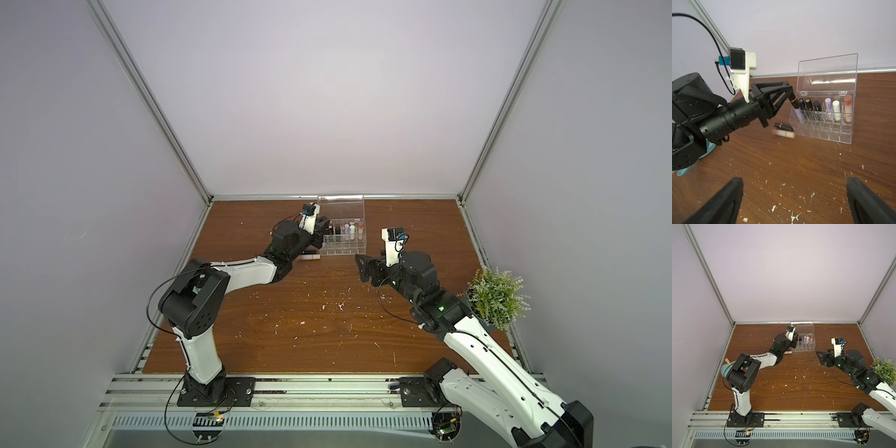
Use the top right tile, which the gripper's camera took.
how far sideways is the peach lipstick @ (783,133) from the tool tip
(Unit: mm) 23 millimeters left
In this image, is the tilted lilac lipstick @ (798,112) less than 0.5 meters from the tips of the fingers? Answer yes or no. yes
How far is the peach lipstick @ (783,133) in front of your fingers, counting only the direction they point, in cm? ~30.7 centimeters
